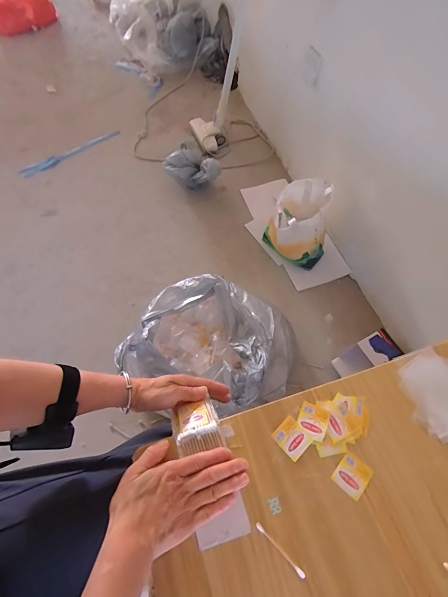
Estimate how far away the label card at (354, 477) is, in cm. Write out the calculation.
Endpoints: (337, 465), (367, 487)
Physical size: about 5.0 cm
Size in pixels = sqrt((367 - 337)^2 + (487 - 465)^2) = 37 px
Focal length: about 310 px
Distance = focal length * physical size / size in pixels = 310 * 5.0 / 37 = 41.9 cm
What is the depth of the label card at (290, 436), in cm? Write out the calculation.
Endpoints: (278, 426), (304, 452)
Physical size: about 5.2 cm
Size in pixels = sqrt((304 - 278)^2 + (452 - 426)^2) = 37 px
Distance = focal length * physical size / size in pixels = 310 * 5.2 / 37 = 43.6 cm
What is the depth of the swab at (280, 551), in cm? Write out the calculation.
Endpoints: (255, 524), (305, 578)
Physical size: about 9.0 cm
Size in pixels = sqrt((305 - 255)^2 + (578 - 524)^2) = 74 px
Distance = focal length * physical size / size in pixels = 310 * 9.0 / 74 = 37.7 cm
